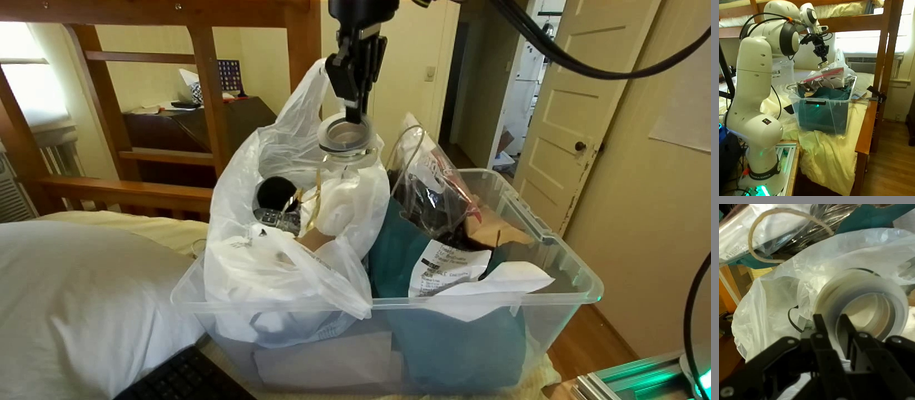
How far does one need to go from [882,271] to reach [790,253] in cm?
13.8

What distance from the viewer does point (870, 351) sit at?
10.6 cm

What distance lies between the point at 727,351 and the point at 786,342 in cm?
42.8

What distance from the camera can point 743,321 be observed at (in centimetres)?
24.1

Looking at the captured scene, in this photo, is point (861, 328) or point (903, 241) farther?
point (903, 241)

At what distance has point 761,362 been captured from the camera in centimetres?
9.8

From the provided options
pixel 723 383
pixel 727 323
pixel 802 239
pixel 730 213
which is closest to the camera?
pixel 723 383

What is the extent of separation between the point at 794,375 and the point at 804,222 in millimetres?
148

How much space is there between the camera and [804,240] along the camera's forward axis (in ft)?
1.00

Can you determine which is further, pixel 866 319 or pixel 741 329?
pixel 741 329

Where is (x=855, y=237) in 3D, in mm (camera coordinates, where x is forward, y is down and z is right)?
(260, -82, 48)

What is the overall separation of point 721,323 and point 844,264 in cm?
40.2

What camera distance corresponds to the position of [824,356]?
0.10 m

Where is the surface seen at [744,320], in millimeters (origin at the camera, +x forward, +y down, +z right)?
(240, 24, -91)

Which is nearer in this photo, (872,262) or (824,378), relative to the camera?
(824,378)

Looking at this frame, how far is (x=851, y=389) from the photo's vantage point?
77 millimetres

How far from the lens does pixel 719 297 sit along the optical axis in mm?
1667

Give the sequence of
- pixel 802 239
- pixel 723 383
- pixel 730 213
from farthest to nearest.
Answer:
pixel 802 239 → pixel 730 213 → pixel 723 383

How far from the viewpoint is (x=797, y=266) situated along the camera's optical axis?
0.859 ft

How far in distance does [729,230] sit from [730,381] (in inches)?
5.62

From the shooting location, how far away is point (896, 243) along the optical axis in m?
0.26

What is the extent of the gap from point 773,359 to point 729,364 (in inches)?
17.39

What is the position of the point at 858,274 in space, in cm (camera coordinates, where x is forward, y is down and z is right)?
(17.4, -2.3, 3.4)
